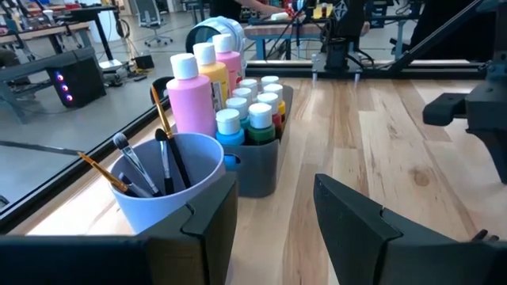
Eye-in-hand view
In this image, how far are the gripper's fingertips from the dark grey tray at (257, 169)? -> Measured from the fingertips, the dark grey tray at (257, 169) is 18.5 centimeters away.
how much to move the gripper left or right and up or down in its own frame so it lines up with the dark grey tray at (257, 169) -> The in-plane displacement from the gripper axis to the dark grey tray at (257, 169) amounts to 0.8 centimeters to the left and 7.2 centimeters down.
